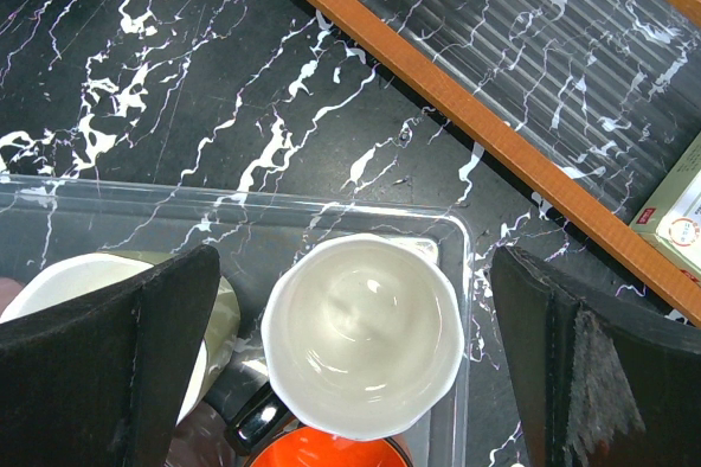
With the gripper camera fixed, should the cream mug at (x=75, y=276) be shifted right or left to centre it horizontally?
Right.
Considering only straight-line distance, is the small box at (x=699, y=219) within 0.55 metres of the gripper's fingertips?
Yes.
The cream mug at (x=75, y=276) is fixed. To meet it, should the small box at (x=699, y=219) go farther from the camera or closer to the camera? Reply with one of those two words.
Closer.
